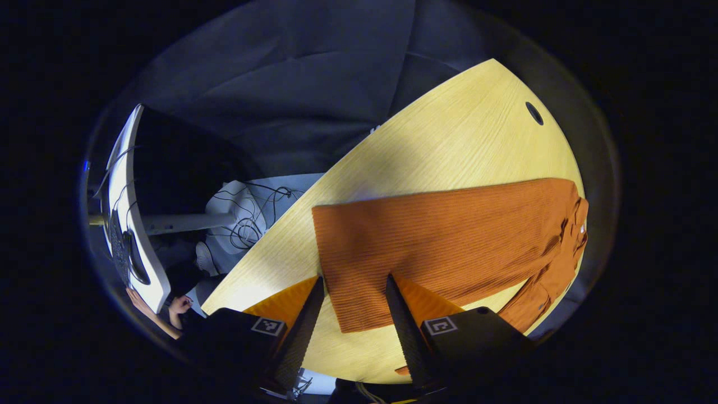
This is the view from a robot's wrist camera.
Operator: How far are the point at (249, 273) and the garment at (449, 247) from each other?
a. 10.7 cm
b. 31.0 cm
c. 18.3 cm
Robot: c
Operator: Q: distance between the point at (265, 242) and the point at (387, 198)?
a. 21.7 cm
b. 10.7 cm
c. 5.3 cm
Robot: b
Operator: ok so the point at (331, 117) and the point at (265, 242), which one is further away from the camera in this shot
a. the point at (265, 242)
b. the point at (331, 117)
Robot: b
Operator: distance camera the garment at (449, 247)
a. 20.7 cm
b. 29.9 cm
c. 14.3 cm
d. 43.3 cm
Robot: c
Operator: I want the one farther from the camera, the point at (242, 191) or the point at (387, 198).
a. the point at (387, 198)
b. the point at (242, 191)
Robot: b
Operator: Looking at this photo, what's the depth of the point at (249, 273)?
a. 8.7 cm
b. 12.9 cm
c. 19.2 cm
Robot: b
